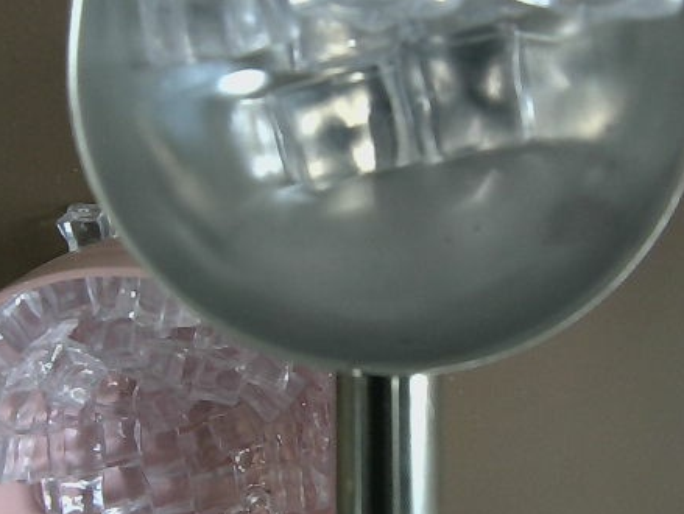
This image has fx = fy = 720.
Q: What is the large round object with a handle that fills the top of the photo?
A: A metal ladle or scoop
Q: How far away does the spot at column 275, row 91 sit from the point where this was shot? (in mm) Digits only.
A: 120
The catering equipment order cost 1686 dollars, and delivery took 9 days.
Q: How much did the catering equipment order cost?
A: The catering equipment order cost 1686 dollars.
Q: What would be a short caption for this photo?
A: Clear cubes in a scoop and container
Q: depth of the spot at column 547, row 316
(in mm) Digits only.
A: 109
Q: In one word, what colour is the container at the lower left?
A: Pink
